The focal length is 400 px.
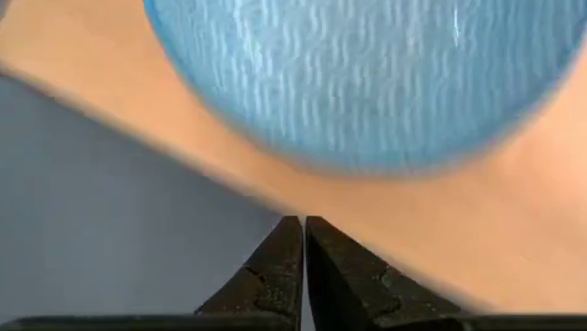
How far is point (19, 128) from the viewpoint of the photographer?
0.585 ft

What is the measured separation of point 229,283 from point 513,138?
0.141m

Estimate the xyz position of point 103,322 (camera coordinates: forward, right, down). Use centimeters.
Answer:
(3.4, -1.7, 1.4)

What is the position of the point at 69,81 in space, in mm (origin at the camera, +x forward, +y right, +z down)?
(141, -82, -31)

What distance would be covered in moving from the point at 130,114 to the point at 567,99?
0.563ft

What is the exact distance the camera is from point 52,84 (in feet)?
0.460

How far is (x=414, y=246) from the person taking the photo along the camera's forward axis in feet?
0.517

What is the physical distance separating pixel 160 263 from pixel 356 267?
132 mm

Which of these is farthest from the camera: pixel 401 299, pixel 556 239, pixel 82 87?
pixel 556 239

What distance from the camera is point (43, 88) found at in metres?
0.143

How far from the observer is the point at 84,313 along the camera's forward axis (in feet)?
0.582

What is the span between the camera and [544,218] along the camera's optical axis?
0.542 feet

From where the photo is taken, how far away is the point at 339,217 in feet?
0.508

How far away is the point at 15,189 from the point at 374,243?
163 millimetres

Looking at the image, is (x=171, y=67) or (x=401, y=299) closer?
(x=401, y=299)

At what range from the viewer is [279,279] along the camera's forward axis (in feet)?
0.228

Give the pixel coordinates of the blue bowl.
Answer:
(368, 36)

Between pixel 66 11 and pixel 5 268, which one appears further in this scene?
pixel 5 268
